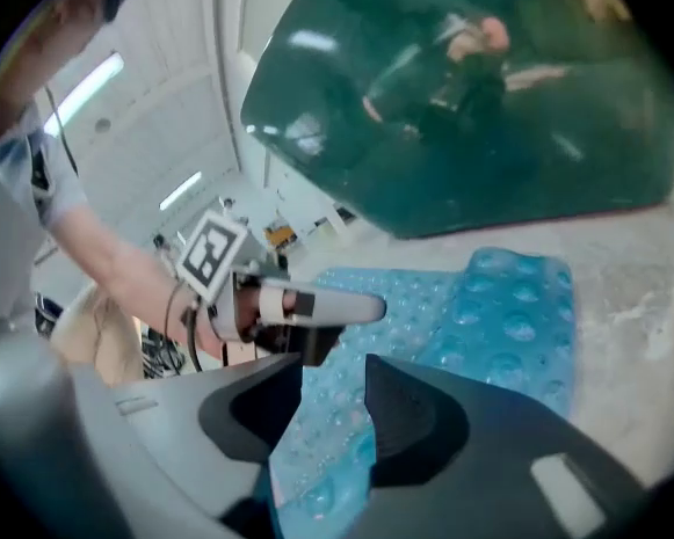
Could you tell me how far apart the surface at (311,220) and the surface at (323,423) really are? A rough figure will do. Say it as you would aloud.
One hundred thirty-five centimetres
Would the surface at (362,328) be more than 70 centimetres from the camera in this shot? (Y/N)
N
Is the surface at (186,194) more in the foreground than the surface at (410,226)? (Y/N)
N
